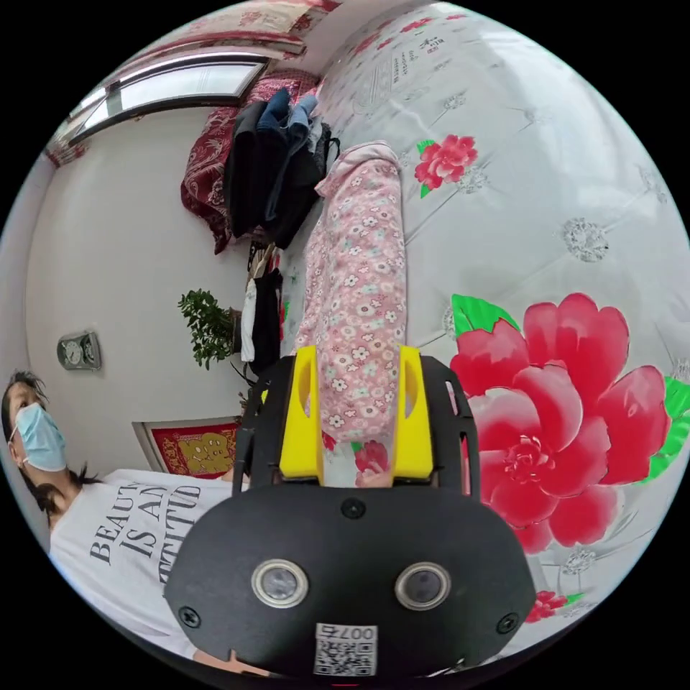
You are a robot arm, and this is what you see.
For point column 290, row 191 versus point column 502, row 420, closer to the camera is point column 502, row 420.
The additional distance from the camera to point column 174, row 460, beyond point column 519, row 324, is one hundred sixteen centimetres.
The camera sees point column 195, row 455 at a depth of one hundred thirty-six centimetres.
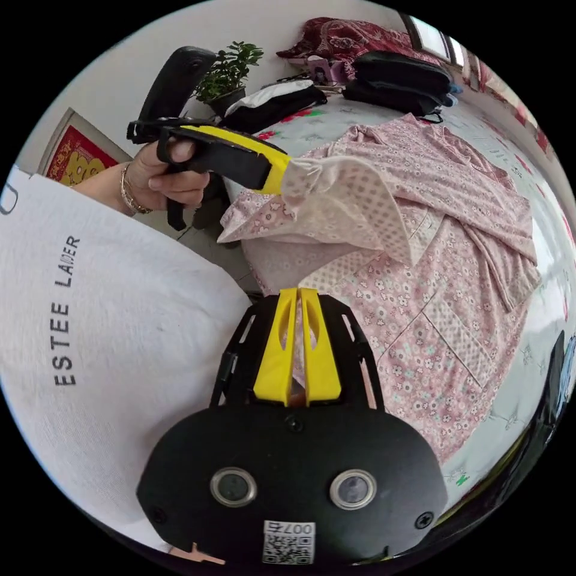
For point column 191, row 421 versus point column 393, row 281, closer to the camera is point column 191, row 421.
The camera sees point column 416, row 227 at a depth of eighteen centimetres.
